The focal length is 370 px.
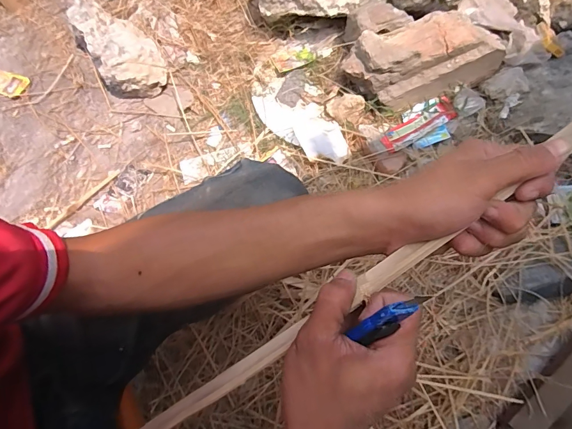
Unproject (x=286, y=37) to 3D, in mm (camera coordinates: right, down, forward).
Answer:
(2, -485, 1000)

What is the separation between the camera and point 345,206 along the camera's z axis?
0.261m

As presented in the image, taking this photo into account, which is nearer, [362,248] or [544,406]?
[362,248]

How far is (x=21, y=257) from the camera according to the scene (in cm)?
26.2

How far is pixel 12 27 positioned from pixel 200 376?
1048 millimetres

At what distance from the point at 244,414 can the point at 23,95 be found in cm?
95.4

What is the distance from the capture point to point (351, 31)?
89.9 centimetres

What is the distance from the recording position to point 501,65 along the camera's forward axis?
0.894m

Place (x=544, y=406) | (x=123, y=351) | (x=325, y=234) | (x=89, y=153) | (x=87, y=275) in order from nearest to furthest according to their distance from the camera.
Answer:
(x=325, y=234), (x=87, y=275), (x=123, y=351), (x=544, y=406), (x=89, y=153)

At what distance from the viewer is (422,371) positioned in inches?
25.91

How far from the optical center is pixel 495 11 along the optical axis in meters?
0.940

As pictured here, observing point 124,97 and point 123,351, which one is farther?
point 124,97

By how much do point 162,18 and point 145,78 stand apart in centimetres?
24.2

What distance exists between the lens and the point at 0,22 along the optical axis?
1.006 metres

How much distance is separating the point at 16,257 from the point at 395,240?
0.874 feet

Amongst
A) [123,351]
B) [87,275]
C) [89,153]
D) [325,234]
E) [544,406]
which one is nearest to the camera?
[325,234]

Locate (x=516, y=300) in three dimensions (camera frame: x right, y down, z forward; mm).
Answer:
(466, 174, 739)

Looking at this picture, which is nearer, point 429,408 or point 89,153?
point 429,408

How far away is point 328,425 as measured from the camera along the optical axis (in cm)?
23.5

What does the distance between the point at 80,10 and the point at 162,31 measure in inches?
7.96

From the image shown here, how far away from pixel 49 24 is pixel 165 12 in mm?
316

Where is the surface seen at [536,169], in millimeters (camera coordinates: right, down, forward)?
(158, -29, 230)

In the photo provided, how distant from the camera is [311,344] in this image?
24.7cm
